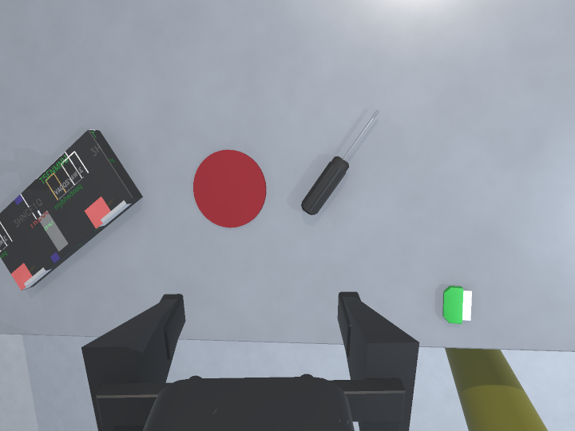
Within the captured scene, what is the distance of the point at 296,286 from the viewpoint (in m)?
0.476

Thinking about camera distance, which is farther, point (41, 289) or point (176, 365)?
point (176, 365)

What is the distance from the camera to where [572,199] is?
38.7 cm

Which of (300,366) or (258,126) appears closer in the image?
(258,126)

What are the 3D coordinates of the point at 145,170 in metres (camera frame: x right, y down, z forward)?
(-0.189, -0.060, 0.511)

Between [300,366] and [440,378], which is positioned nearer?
[440,378]

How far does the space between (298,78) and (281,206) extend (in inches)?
5.94

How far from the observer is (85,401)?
1615 millimetres

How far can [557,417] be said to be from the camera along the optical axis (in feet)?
3.736

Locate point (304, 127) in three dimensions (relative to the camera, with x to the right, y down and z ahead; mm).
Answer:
(20, -103, 448)

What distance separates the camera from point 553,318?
0.405 m

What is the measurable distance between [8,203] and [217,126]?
0.364m

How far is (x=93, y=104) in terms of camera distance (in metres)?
0.520

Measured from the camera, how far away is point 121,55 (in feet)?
1.637

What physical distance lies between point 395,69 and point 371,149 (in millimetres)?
88

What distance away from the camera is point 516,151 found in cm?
39.4

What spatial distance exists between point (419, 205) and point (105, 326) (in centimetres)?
47.0

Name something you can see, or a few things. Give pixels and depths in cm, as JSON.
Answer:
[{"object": "screwdriver", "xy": [329, 179], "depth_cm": 42.7}, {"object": "coaster", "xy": [229, 188], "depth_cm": 47.9}, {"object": "plug", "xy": [457, 304], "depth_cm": 42.0}, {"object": "box", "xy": [64, 209], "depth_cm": 52.8}]
